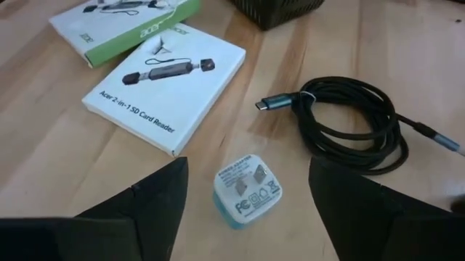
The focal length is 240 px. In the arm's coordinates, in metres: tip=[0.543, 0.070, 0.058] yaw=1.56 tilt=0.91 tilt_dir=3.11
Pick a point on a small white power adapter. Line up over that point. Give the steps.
Small white power adapter: pixel (248, 193)
Going straight down, the gripper lands at: (249, 187)
Gap right in the picture ≈ -0.001 m
Gap up in the picture ≈ -0.003 m
Picture right, in the arm's axes = (cos(yaw), sin(yaw)) = (cos(1.56), sin(1.56)) = (0.011, 1.000)
Picture up, in the arm's axes = (-sin(yaw), cos(yaw)) = (-1.000, 0.011)
Move = gap right × picture right + gap up × picture up = -0.001 × (0.011, 1.000) + (-0.003) × (-1.000, 0.011) = (0.003, -0.001) m
Goal = tip + move = (0.543, 0.070) + (0.003, -0.001) = (0.546, 0.069) m
Distance to move = √(0.003² + (-0.001)²) = 0.003 m
Lined up already (within 0.02 m)? 0.003 < 0.02, so yes
